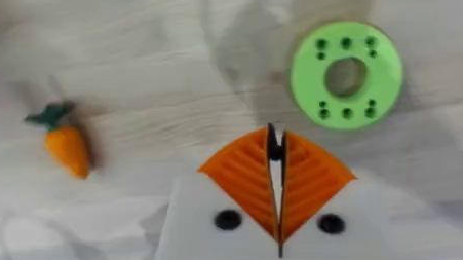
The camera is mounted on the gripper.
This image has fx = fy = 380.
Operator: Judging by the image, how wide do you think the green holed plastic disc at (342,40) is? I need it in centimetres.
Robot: Approximately 8.9 centimetres.
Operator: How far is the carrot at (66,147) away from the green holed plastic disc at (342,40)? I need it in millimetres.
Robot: Approximately 259 millimetres.
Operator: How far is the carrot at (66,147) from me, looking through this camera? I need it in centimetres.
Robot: Approximately 33.7 centimetres.
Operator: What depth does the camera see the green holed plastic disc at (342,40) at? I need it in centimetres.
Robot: Approximately 29.7 centimetres.
